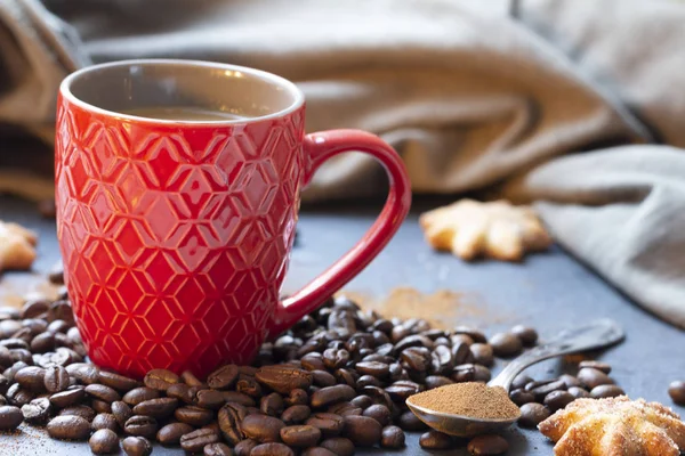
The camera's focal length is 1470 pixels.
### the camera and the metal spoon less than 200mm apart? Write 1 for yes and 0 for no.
0

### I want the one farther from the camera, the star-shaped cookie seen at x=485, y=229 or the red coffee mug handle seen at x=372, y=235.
The star-shaped cookie.

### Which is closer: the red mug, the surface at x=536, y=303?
The red mug is closer.

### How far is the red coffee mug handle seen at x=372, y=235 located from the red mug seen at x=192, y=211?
roughly 78mm

